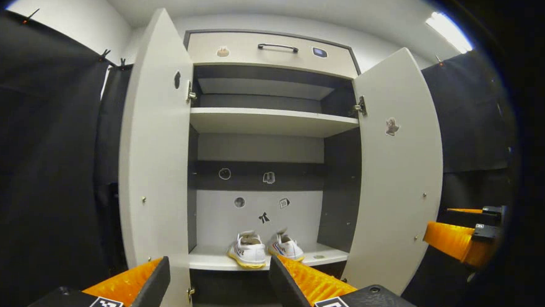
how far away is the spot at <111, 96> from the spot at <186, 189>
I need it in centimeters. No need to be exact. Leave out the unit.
82
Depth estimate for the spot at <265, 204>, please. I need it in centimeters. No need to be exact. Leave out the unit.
70
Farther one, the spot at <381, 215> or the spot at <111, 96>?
spot at <111, 96>
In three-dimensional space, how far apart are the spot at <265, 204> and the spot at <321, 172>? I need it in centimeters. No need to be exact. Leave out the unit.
26
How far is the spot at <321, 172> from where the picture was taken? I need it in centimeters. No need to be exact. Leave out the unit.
76
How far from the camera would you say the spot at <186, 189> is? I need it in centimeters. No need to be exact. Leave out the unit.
41
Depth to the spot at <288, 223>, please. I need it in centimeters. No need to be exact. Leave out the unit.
71
